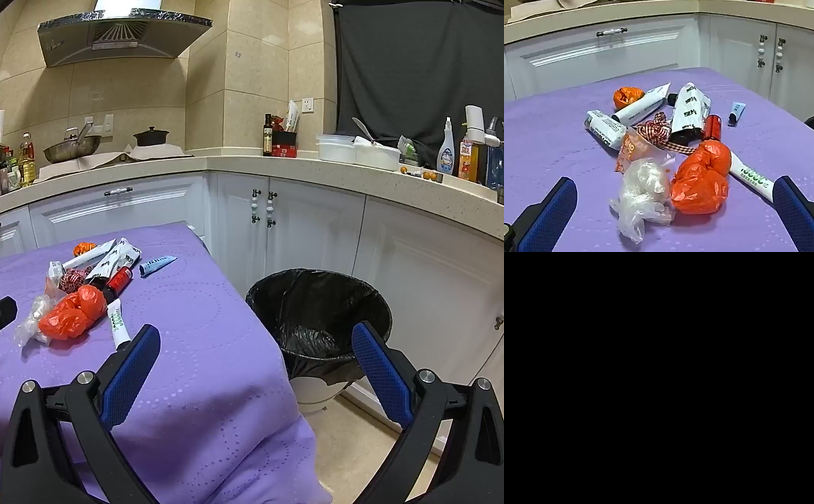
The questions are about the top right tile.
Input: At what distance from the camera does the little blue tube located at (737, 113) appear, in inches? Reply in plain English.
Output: The little blue tube located at (737, 113) has a depth from the camera of 13.7 in.
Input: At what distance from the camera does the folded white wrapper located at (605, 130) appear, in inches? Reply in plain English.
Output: The folded white wrapper located at (605, 130) has a depth from the camera of 12.5 in.
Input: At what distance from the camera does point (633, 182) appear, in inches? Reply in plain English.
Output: Point (633, 182) has a depth from the camera of 8.5 in.
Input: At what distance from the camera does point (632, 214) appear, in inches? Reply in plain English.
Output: Point (632, 214) has a depth from the camera of 7.2 in.
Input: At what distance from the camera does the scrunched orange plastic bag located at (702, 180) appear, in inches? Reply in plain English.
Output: The scrunched orange plastic bag located at (702, 180) has a depth from the camera of 8.0 in.
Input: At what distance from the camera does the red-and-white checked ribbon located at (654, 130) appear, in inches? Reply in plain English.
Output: The red-and-white checked ribbon located at (654, 130) has a depth from the camera of 11.3 in.
